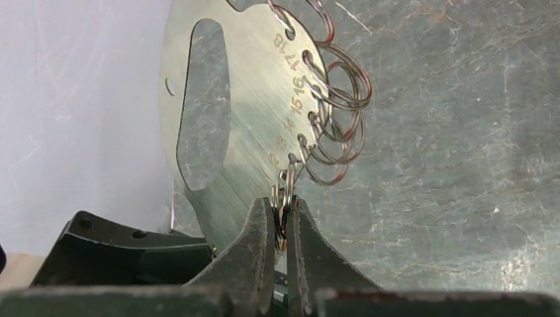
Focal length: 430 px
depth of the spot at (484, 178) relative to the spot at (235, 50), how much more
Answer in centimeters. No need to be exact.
23 centimetres
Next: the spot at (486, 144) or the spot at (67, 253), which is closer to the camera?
the spot at (67, 253)
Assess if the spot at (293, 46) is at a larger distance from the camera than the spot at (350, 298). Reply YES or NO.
YES
